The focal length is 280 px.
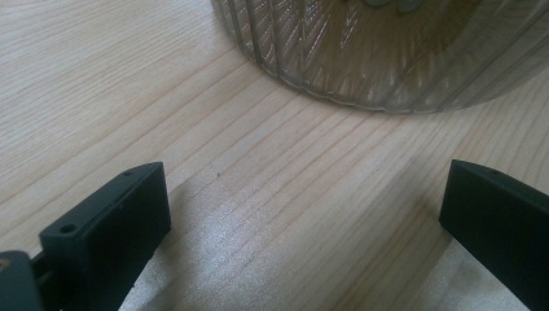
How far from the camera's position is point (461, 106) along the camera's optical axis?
0.366ft

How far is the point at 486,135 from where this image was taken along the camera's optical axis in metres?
0.112

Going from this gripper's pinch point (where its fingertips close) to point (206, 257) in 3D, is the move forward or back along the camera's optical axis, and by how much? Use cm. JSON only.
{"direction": "back", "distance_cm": 2.1}

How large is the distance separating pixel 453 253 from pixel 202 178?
9.1cm

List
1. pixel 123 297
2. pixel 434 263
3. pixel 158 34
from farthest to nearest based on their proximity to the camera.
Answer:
1. pixel 158 34
2. pixel 434 263
3. pixel 123 297

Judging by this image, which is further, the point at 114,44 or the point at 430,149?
the point at 114,44

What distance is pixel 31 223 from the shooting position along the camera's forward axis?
0.318 ft

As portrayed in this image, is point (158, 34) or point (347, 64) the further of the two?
point (158, 34)

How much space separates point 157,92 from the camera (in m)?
0.120

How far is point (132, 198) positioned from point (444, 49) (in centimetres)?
9.2

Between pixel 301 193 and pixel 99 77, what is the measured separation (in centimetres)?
10.2

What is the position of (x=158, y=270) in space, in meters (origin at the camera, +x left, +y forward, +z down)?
(0.038, 0.091, 0.037)

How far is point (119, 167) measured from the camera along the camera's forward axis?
0.106 meters

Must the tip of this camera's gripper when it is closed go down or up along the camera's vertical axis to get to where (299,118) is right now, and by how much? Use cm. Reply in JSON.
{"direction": "up", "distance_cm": 2.3}

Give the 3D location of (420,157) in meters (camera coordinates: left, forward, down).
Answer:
(-0.056, 0.108, 0.001)

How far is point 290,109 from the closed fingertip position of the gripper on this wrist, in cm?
2.7

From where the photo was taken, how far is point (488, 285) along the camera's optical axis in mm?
89

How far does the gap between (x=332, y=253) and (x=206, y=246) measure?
0.138ft

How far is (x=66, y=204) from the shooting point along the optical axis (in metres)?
0.100

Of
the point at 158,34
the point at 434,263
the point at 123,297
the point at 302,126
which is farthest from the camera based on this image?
the point at 158,34

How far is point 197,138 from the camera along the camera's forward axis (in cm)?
11.1

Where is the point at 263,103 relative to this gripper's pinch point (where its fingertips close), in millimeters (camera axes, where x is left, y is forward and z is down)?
(14, 4, -29)

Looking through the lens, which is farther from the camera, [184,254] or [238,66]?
[238,66]

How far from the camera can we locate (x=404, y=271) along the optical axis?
9.1 cm

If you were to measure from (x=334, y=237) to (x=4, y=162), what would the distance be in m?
0.126

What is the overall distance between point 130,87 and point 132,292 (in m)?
0.082

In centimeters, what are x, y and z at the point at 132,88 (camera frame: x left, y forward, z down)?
(6.1, 12.1, -2.9)
